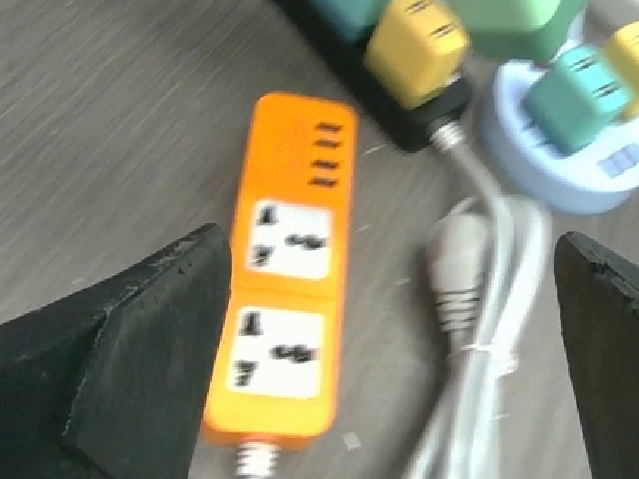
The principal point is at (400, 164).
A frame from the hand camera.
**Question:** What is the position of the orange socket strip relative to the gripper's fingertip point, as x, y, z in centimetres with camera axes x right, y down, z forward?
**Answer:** (-4.5, 5.9, 9.7)

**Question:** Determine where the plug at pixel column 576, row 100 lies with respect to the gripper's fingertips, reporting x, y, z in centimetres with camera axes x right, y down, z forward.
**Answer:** (9.1, -5.0, 17.1)

